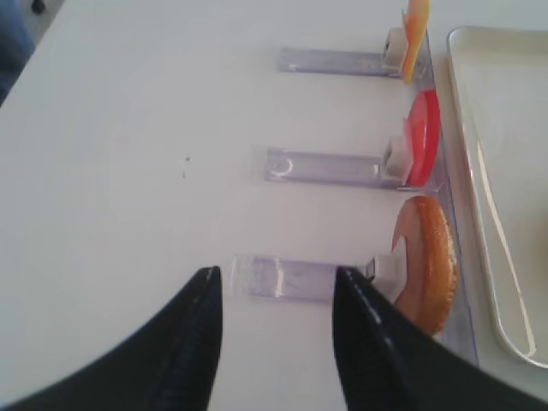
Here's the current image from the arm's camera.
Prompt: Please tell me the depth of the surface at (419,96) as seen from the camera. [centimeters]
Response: 35.8

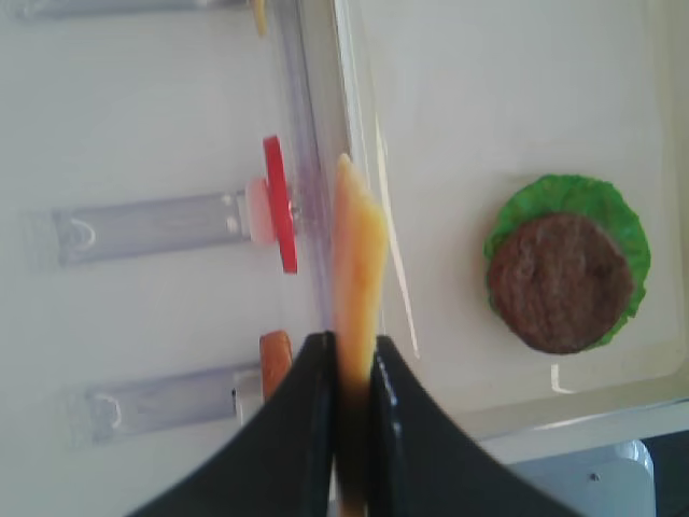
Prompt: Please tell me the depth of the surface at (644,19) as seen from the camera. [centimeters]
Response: 37.2

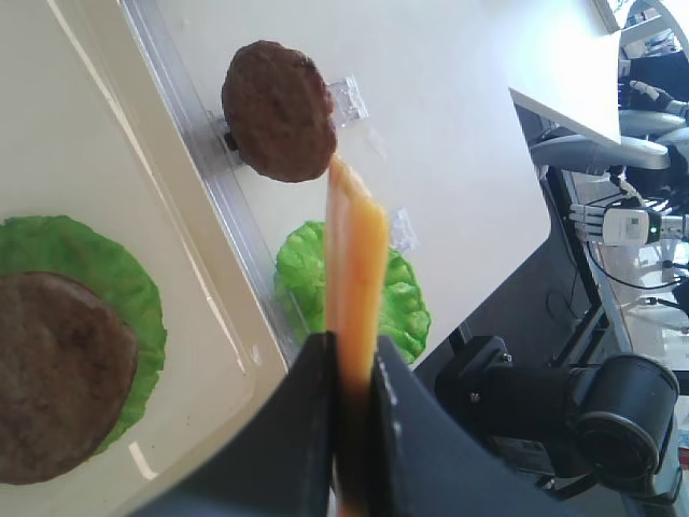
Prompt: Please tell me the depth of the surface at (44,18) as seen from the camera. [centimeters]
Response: 29.3

